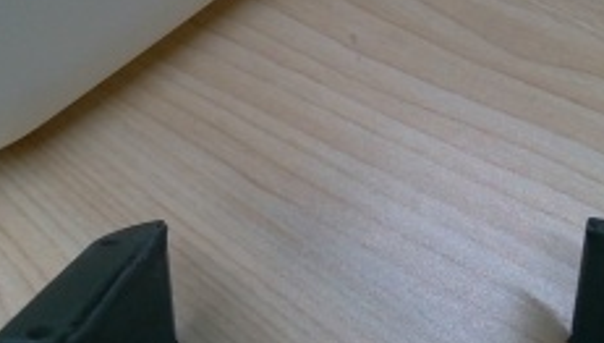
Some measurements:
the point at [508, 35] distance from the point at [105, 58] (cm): 9.7
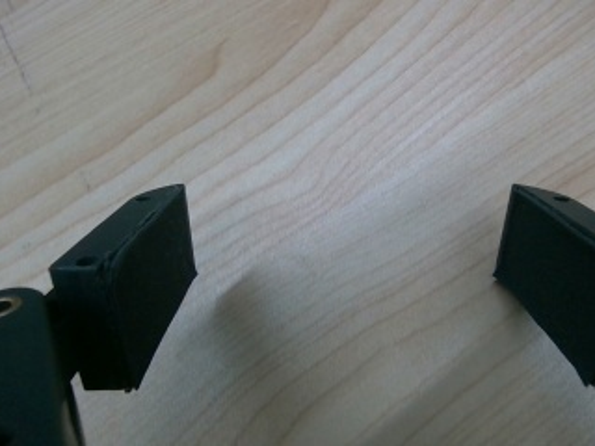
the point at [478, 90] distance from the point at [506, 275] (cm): 6.2
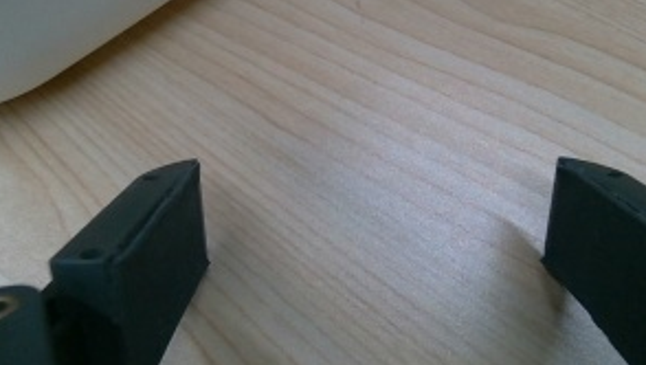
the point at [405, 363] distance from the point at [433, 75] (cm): 7.4
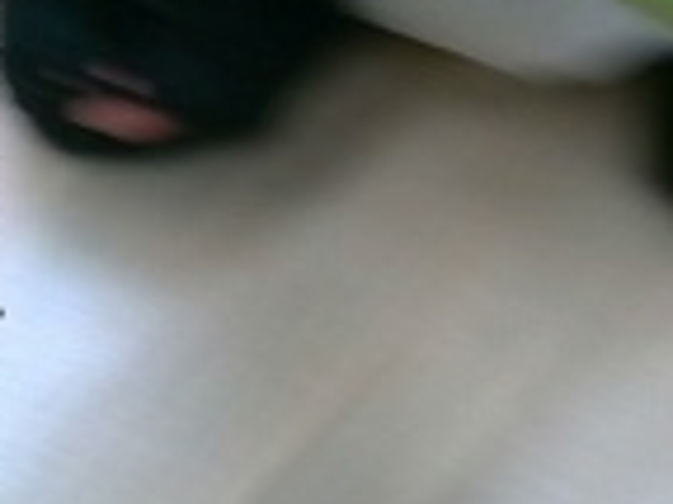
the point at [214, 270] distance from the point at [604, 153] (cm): 7.1
